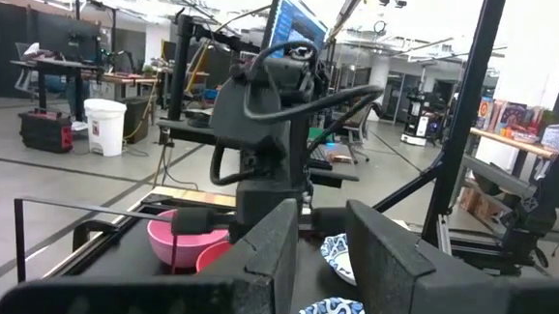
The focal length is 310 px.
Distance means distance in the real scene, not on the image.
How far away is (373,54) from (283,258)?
565.2 cm

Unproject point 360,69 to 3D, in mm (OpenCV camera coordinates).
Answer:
(1362, -1479, 5208)

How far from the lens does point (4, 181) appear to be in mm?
2832

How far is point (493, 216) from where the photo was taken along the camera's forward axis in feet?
10.062

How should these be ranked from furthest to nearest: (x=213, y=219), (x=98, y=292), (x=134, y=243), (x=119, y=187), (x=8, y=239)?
(x=119, y=187)
(x=8, y=239)
(x=134, y=243)
(x=213, y=219)
(x=98, y=292)

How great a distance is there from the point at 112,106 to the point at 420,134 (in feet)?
15.489

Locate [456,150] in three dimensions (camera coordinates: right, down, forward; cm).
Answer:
(41.3, -1.6, 71.1)

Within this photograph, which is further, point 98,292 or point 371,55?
point 371,55

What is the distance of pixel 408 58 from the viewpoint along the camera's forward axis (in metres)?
5.172

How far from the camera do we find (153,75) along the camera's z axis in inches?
207.58

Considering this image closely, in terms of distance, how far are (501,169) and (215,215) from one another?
339.4 centimetres

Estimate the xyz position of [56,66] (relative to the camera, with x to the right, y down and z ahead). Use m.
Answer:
(-2.713, -1.109, 3.920)

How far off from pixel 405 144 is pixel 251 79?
225.07 inches

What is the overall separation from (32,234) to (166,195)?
1869mm

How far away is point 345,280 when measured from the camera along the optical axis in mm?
603

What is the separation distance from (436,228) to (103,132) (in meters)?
3.858

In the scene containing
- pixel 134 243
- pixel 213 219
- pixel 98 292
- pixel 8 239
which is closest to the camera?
pixel 98 292

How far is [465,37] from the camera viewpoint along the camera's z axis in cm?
477.8

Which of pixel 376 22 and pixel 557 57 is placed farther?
pixel 376 22

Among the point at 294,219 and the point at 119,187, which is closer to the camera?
the point at 294,219

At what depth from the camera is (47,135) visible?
3655 millimetres

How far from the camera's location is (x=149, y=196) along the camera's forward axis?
2.781 feet

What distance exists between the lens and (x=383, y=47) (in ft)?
16.814
